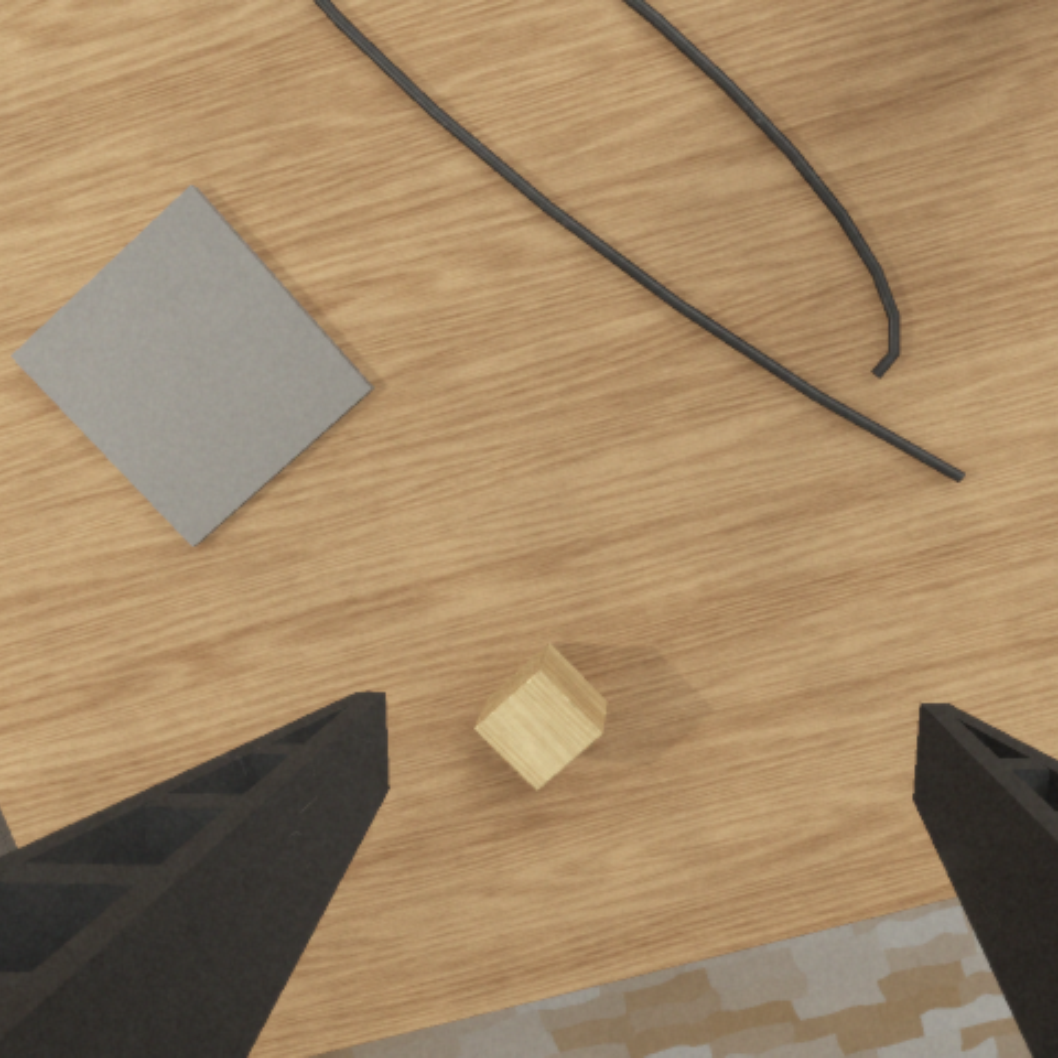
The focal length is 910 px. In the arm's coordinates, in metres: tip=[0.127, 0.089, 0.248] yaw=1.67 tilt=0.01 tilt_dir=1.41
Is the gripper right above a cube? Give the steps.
Cube: at (543, 717)
Where the gripper would land: (651, 509)
Gap right in the picture ≈ -0.041 m
Gap up in the picture ≈ -0.077 m
Picture right, in the arm's axes = (cos(yaw), sin(yaw)) = (cos(1.67), sin(1.67)) = (-0.099, 0.995)
Picture up, in the arm's axes = (-sin(yaw), cos(yaw)) = (-0.995, -0.099)
Move = gap right × picture right + gap up × picture up = -0.041 × (-0.099, 0.995) + (-0.077) × (-0.995, -0.099) = (0.081, -0.033) m
Goal = tip + move = (0.127, 0.089) + (0.081, -0.033) = (0.208, 0.056) m
Length of the move = √(0.081² + (-0.033)²) = 0.087 m
Lined up (within 0.02 m)? 0.087 ≥ 0.02, so no
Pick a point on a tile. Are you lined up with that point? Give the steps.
Tile: at (192, 366)
Where the gripper would land: (651, 509)
Gap right in the picture ≈ -0.183 m
Gap up in the picture ≈ 0.054 m
Picture right, in the arm's axes = (cos(yaw), sin(yaw)) = (cos(1.67), sin(1.67)) = (-0.099, 0.995)
Picture up, in the arm's axes = (-sin(yaw), cos(yaw)) = (-0.995, -0.099)
Move = gap right × picture right + gap up × picture up = -0.183 × (-0.099, 0.995) + 0.054 × (-0.995, -0.099) = (-0.036, -0.187) m
Goal = tip + move = (0.127, 0.089) + (-0.036, -0.187) = (0.091, -0.098) m
Length of the move = √((-0.036)² + (-0.187)²) = 0.190 m
Lined up (within 0.02 m)? 0.190 ≥ 0.02, so no
